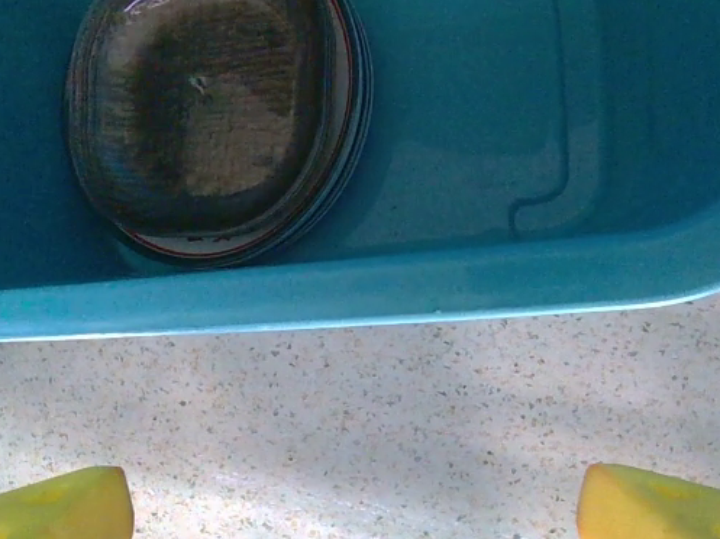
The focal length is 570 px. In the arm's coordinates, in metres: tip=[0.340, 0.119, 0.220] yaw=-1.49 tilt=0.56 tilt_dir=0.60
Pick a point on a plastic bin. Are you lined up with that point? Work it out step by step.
Plastic bin: at (585, 144)
Where the gripper would land: (473, 360)
Offset right in the picture ≈ 0.055 m
Offset up in the picture ≈ 0.105 m
Picture right, in the arm's axes = (cos(yaw), sin(yaw)) = (cos(-1.49), sin(-1.49)) = (0.081, -0.997)
Picture up, in the arm's axes = (-sin(yaw), cos(yaw)) = (0.997, 0.081)
Move = offset right · picture right + offset up · picture up = 0.055 · (0.081, -0.997) + 0.105 · (0.997, 0.081) = (0.109, -0.046) m
New position = tip + move = (0.340, 0.119) + (0.109, -0.046) = (0.449, 0.073) m
Distance to move = √(0.109² + (-0.046)²) = 0.118 m
Lined up (within 0.02 m)? 0.118 ≥ 0.02, so no
